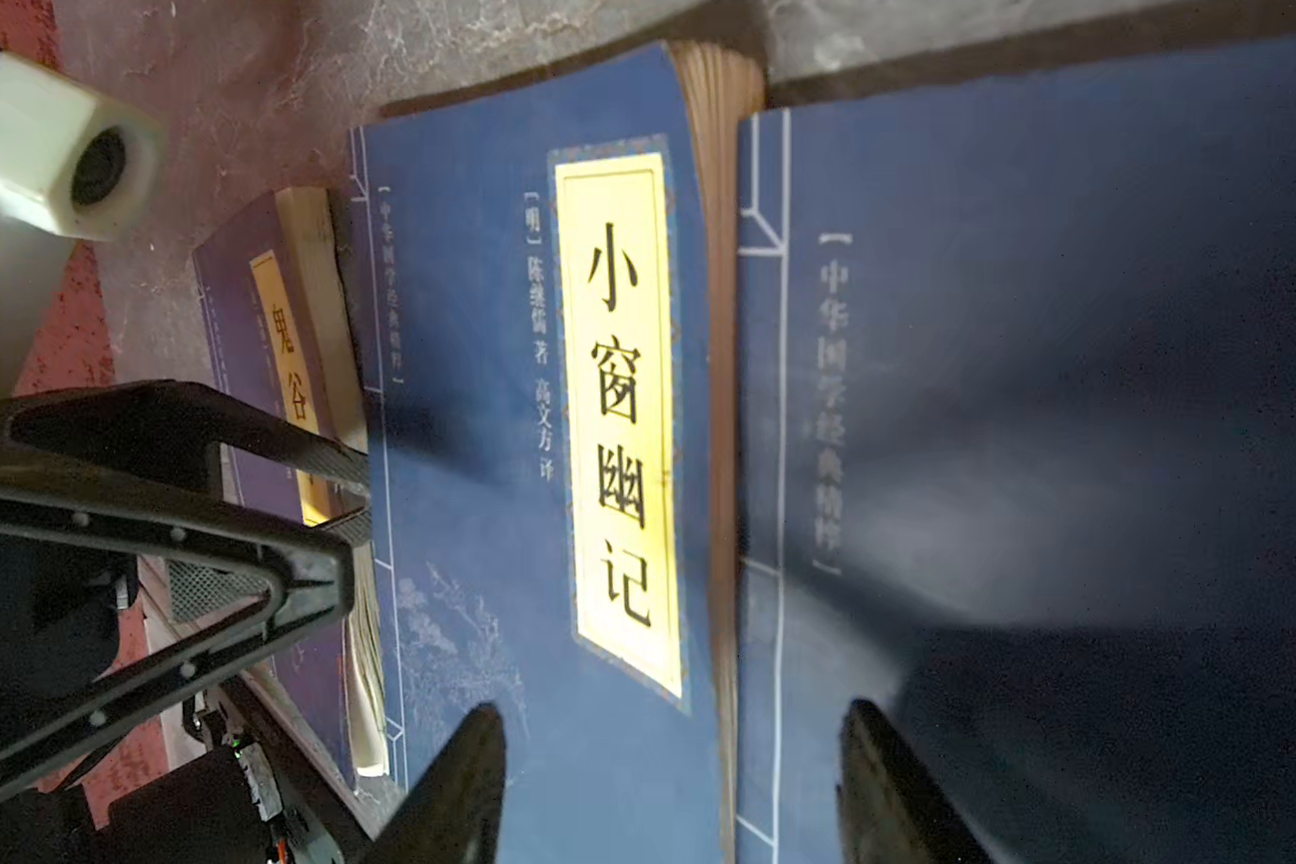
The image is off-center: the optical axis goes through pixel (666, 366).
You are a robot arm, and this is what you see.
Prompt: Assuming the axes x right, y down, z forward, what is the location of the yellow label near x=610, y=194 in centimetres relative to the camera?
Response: (-0.9, -2.7, 11.6)

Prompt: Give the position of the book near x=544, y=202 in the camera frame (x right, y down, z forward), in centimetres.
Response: (-2.3, -2.9, 12.9)

